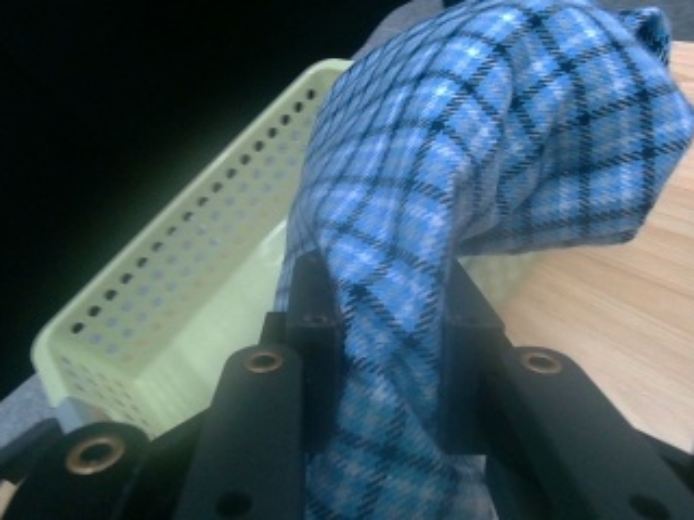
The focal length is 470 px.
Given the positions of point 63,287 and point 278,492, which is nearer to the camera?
point 278,492

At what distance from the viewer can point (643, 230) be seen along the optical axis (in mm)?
282

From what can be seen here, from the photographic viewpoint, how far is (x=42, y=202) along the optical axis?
0.786 m

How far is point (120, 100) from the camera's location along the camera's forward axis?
737mm

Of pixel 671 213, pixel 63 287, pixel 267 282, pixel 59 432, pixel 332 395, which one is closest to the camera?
pixel 332 395

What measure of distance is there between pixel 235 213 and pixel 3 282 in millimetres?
732

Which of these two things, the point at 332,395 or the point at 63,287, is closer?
the point at 332,395

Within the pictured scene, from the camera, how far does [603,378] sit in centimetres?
24.4

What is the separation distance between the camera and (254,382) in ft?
0.220

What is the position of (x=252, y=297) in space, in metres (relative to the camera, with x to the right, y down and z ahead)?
(-0.073, 0.029, 0.361)

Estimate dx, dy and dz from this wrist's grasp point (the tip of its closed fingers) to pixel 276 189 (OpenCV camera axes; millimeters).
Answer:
(-62, -63, 266)

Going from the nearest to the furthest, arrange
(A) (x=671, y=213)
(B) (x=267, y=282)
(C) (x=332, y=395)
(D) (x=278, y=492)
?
(D) (x=278, y=492) → (C) (x=332, y=395) → (A) (x=671, y=213) → (B) (x=267, y=282)

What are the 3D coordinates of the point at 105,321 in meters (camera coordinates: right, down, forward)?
(-0.168, 0.043, 0.320)

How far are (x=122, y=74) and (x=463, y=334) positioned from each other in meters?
0.798

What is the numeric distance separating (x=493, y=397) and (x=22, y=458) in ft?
0.901

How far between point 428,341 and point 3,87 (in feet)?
2.774

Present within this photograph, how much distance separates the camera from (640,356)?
244 millimetres

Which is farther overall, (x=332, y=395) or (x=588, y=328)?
(x=588, y=328)

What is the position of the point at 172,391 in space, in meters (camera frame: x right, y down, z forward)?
(-0.127, 0.095, 0.337)

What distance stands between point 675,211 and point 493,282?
4.81 inches

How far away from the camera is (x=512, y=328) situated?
0.275 meters

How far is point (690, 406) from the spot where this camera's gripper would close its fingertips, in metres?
0.202

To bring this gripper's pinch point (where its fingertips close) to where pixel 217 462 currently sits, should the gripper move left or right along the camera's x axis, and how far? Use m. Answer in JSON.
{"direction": "left", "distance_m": 0.019}

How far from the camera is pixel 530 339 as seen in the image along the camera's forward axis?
26.8 cm

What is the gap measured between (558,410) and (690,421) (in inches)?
8.39

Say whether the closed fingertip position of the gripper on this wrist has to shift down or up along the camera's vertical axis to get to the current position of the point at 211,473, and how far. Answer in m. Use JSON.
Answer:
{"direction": "down", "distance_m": 0.017}

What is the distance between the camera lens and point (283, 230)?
0.389m
